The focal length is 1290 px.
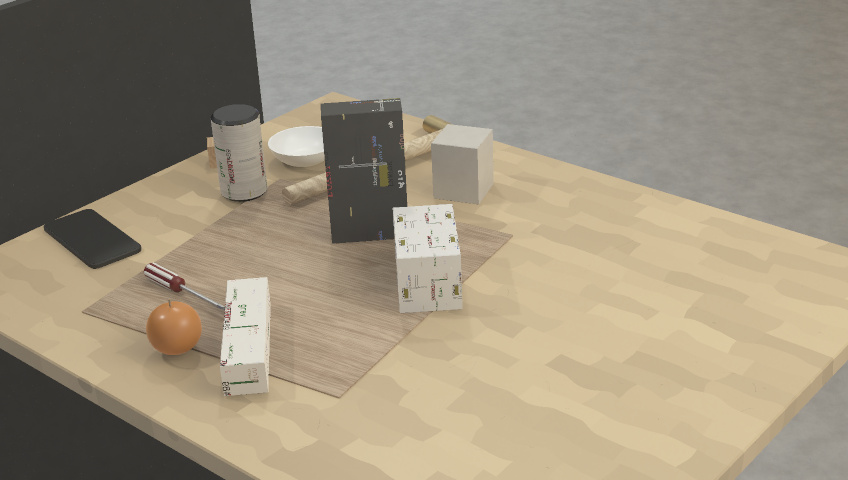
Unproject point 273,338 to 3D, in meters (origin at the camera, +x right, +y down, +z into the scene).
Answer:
(-0.174, 0.114, 1.492)

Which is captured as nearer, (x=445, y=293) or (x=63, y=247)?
(x=445, y=293)

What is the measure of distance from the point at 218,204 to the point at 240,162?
75mm

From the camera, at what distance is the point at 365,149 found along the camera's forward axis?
5.320 ft

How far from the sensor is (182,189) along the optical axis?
1847 millimetres

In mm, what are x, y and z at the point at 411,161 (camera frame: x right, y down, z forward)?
(-18, -115, 1896)

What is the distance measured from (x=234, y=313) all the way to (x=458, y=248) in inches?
10.56

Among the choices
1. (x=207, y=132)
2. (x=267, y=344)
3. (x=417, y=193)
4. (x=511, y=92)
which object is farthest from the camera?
(x=511, y=92)

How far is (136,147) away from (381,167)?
0.631 metres

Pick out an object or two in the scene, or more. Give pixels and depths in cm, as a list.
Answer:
- bowl (298, 146): 193.9 cm

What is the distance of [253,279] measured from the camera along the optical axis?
5.027 feet

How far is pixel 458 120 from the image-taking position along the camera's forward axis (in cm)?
415.5

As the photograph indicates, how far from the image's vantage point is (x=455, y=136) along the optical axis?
1762mm

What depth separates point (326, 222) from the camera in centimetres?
173.6

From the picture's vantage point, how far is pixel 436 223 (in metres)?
1.561

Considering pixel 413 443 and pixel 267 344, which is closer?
pixel 413 443

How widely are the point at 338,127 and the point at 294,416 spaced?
0.406m

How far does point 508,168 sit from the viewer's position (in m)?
1.861
